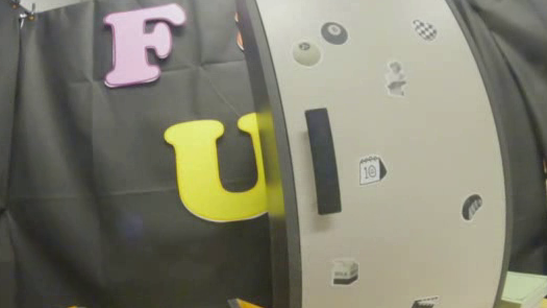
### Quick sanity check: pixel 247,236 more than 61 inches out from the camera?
no

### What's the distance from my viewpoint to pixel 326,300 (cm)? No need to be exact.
approximately 48 centimetres

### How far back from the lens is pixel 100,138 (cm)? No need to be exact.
approximately 112 centimetres

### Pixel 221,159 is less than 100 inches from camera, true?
yes

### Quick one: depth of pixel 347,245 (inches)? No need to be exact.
approximately 19 inches

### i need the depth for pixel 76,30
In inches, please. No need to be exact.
approximately 47 inches

